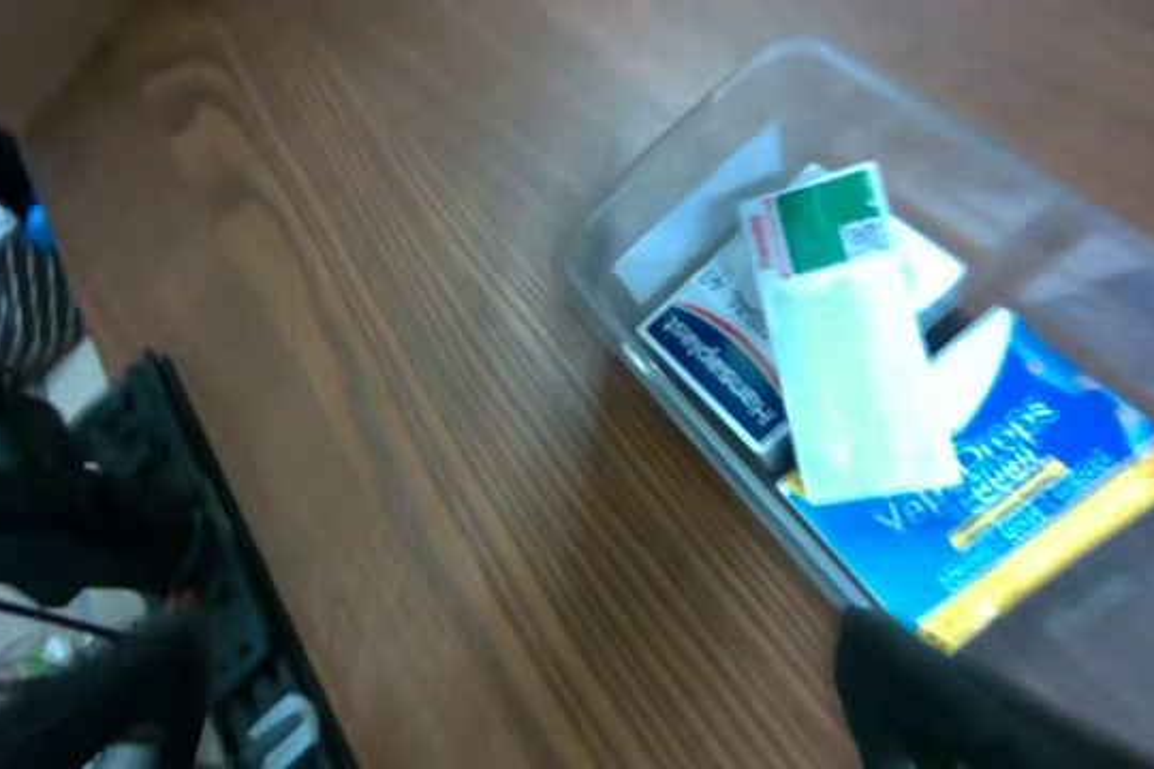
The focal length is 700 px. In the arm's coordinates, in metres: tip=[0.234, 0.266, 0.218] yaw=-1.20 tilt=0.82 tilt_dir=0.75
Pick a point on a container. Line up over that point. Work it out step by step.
Container: pixel (1110, 639)
Spot straight below the gripper: (738, 622)
Error right in the picture ≈ 0.129 m
Error up in the picture ≈ -0.004 m
Picture right, in the arm's axes = (cos(yaw), sin(yaw)) = (cos(-1.20), sin(-1.20)) = (0.362, -0.932)
Picture up, in the arm's axes = (-sin(yaw), cos(yaw)) = (0.932, 0.362)
Move = error right × picture right + error up × picture up = 0.129 × (0.362, -0.932) + (-0.004) × (0.932, 0.362) = (0.043, -0.122) m
Goal = tip + move = (0.234, 0.266) + (0.043, -0.122) = (0.277, 0.144) m
Distance to move = √(0.043² + (-0.122)²) = 0.129 m
Lined up to begin with (within 0.02 m)? 0.129 ≥ 0.02, so no
